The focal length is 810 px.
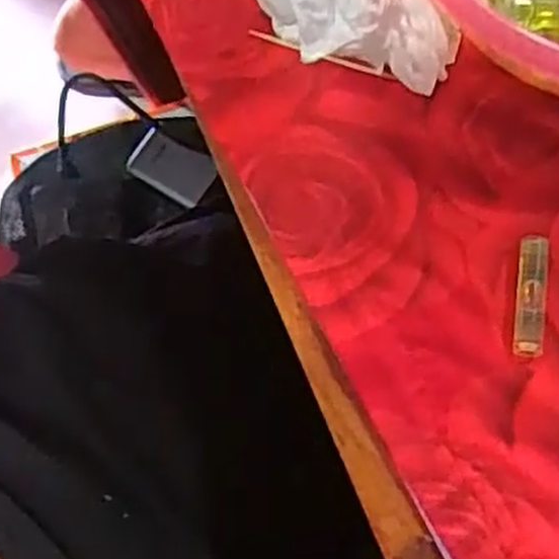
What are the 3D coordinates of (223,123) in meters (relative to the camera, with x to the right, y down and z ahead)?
(-0.020, -0.058, 0.302)

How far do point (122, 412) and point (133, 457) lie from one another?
0.019m

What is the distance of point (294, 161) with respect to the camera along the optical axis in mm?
295

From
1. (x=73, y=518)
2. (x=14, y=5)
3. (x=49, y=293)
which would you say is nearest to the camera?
(x=73, y=518)

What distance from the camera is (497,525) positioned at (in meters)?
0.250

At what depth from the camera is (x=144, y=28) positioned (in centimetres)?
65.5

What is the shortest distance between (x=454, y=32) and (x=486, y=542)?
18.4cm

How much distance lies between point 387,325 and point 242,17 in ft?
0.429

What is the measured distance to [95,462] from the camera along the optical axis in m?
0.334

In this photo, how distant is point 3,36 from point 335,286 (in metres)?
0.767

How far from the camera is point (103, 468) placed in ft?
1.092

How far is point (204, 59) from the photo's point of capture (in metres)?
0.305

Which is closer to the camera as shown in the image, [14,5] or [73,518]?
[73,518]

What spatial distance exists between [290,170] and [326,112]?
2.6 centimetres

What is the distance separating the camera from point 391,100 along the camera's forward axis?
0.296 m

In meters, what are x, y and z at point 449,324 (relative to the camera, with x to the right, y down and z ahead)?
(0.058, 0.015, 0.269)

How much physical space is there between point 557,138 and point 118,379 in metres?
0.201

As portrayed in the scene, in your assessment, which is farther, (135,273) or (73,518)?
(135,273)

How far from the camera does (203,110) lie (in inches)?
11.94

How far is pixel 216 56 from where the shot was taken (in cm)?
30.6

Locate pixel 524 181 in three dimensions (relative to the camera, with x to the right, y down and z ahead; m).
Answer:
(0.088, -0.035, 0.281)

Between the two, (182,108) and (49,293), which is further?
(182,108)

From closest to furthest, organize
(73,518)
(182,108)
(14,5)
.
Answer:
(73,518), (182,108), (14,5)
